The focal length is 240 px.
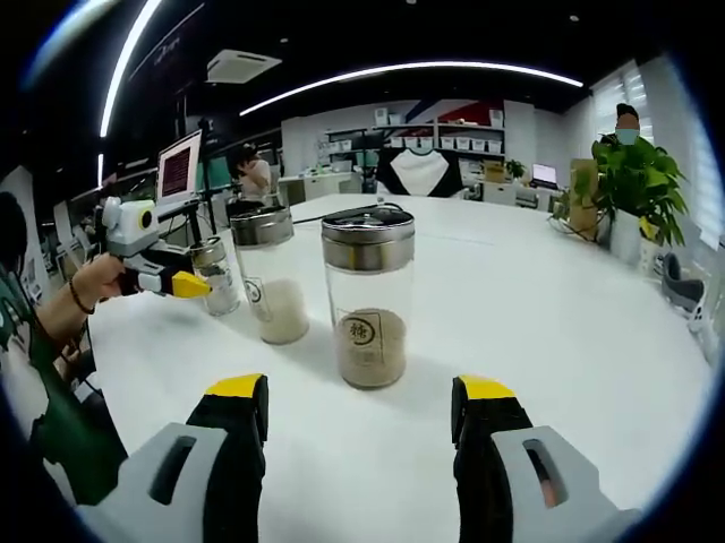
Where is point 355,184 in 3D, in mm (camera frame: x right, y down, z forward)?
(-99, -1486, 3939)

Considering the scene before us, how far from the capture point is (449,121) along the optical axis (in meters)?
3.916

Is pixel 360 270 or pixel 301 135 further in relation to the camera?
pixel 301 135

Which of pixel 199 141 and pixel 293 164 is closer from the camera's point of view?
pixel 199 141

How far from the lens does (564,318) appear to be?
206 millimetres

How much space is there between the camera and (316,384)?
17.0cm

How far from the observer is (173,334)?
217 millimetres

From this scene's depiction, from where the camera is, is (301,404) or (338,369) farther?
(338,369)

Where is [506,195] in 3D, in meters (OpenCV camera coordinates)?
(1.646, -0.859, 2.243)

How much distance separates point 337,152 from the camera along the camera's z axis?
16.981ft

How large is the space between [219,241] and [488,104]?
5.277m

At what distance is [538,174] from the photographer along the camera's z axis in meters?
2.178

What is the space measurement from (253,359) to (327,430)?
0.101 m

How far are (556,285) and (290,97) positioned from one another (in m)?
5.968

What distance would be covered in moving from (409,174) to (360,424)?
49.61 inches

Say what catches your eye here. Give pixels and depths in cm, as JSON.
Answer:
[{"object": "labelled bottle", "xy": [369, 303], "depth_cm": 13.0}]

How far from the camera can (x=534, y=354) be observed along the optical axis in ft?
0.559

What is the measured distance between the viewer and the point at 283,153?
5.740 m
